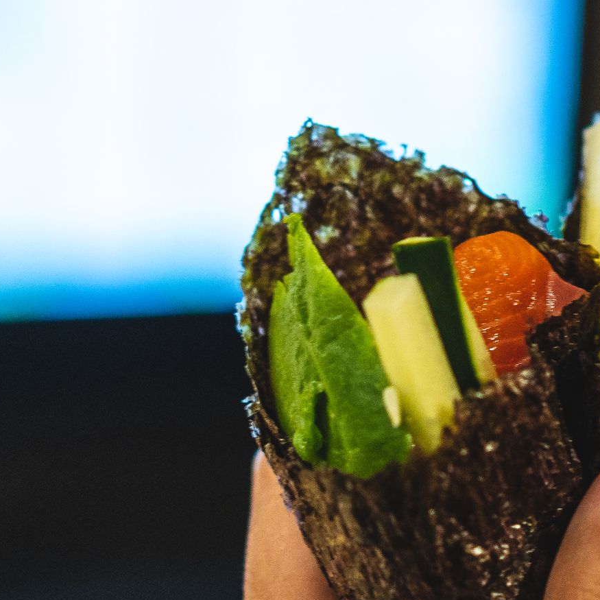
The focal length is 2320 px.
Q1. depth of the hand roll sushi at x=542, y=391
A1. around 33.3cm

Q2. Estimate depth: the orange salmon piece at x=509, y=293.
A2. around 34.2cm

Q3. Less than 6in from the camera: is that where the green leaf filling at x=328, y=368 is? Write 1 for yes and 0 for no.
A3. 0

